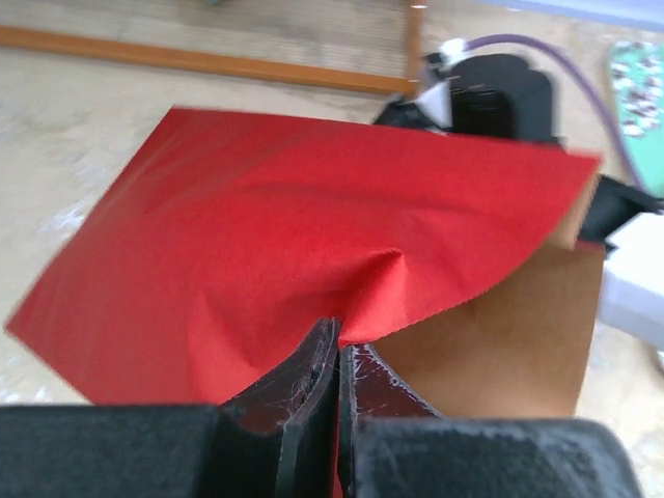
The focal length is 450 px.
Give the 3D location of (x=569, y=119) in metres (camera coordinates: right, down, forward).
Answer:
(0.298, -0.162, 0.540)

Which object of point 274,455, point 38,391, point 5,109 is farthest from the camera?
point 5,109

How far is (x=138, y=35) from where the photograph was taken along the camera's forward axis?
0.509m

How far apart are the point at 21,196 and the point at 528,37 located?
2.014 feet

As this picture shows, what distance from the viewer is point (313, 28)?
0.535 m

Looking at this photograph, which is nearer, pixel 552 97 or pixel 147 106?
pixel 552 97

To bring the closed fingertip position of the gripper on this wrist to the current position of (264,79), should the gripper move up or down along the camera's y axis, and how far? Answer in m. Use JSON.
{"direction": "up", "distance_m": 0.215}

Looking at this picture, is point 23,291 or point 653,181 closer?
point 23,291

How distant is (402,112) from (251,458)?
359 millimetres

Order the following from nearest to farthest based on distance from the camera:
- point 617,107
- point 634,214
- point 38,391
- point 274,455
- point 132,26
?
point 274,455
point 634,214
point 38,391
point 132,26
point 617,107

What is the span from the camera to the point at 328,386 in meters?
0.094

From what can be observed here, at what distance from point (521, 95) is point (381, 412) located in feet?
0.783

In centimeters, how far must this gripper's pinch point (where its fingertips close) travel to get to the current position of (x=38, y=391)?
38.0

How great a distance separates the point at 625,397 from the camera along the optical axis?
0.453m

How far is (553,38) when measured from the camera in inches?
22.53

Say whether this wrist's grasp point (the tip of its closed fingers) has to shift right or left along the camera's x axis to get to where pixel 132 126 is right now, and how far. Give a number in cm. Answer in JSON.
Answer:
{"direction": "left", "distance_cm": 21.2}

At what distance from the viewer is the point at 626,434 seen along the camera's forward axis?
1.452 feet

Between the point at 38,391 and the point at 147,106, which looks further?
the point at 147,106

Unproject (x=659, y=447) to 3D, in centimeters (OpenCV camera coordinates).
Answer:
(34.6, 21.0, 44.1)

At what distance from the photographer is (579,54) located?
22.47 inches

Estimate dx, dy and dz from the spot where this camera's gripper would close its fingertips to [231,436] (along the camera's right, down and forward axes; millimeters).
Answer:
(-12, -9, -109)

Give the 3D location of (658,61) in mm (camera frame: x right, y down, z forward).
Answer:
(447, -257, 578)

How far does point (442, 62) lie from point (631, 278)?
0.247m

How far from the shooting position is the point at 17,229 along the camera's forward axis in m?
0.442

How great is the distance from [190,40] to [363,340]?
50.1 cm

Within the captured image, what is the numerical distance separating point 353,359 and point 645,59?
2.284 ft

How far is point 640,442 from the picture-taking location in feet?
1.449
